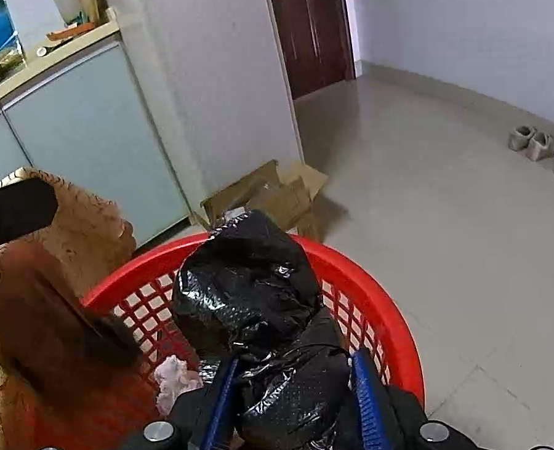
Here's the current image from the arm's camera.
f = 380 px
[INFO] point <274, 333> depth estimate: 10.7 cm
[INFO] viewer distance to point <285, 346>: 10.7 cm
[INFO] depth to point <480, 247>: 100.9 cm
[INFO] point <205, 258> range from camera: 11.7 cm
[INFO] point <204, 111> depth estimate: 89.0 cm
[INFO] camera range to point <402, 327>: 15.5 cm
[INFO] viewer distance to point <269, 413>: 9.7 cm
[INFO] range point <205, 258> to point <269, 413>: 5.1 cm
